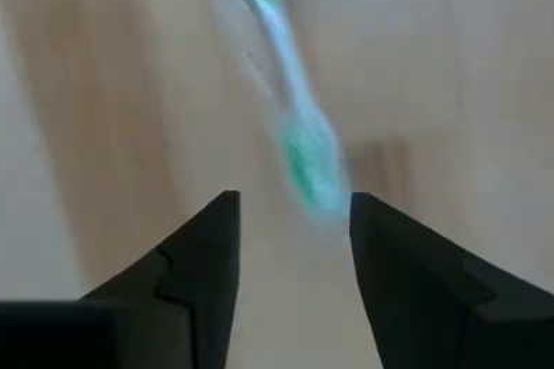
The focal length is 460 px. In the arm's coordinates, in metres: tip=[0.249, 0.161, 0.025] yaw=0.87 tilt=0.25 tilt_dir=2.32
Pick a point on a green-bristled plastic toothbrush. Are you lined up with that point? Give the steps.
Green-bristled plastic toothbrush: at (306, 138)
Going straight down, the gripper lands at: (282, 179)
Offset right in the image ≈ 0.007 m
Offset up in the image ≈ 0.013 m
Image right, in the arm's axes = (cos(yaw), sin(yaw)) = (cos(0.87), sin(0.87)) = (0.645, 0.764)
Image up, in the arm's axes = (-sin(yaw), cos(yaw)) = (-0.764, 0.645)
Move = offset right · image right + offset up · image up = 0.007 · (0.645, 0.764) + 0.013 · (-0.764, 0.645) = (-0.005, 0.014) m
New position = tip + move = (0.249, 0.161) + (-0.005, 0.014) = (0.244, 0.175) m
Length of the move = √((-0.005)² + 0.014²) = 0.015 m
Lined up (within 0.02 m)? 0.015 < 0.02, so yes
